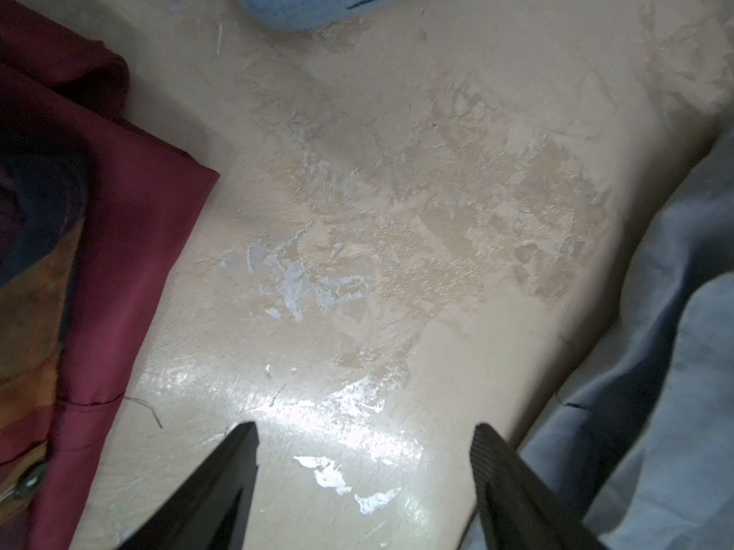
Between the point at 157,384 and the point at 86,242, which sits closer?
the point at 86,242

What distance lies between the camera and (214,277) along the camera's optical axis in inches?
6.14

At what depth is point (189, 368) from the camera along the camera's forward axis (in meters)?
0.162

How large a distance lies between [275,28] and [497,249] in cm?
16.1

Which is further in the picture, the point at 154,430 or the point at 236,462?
the point at 154,430

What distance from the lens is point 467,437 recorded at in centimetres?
21.2

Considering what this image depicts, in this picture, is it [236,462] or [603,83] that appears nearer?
[236,462]

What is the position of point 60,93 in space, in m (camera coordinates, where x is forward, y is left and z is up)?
(0.110, 0.114, 0.063)

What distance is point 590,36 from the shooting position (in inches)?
6.86

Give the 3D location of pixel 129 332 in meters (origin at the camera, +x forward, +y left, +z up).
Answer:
(0.134, 0.104, -0.023)

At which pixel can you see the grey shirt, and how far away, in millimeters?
(703,333), 170 millimeters

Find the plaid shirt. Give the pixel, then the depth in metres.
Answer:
[32, 307], 0.101 metres

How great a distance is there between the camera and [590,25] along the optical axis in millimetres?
173

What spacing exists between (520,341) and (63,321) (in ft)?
0.777

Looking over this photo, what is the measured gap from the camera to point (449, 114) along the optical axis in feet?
0.543

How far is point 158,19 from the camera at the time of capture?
0.425 feet

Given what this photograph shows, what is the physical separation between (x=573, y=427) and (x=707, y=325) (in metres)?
0.094

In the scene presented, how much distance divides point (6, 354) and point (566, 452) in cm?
29.2

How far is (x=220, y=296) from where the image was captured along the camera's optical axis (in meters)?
0.158
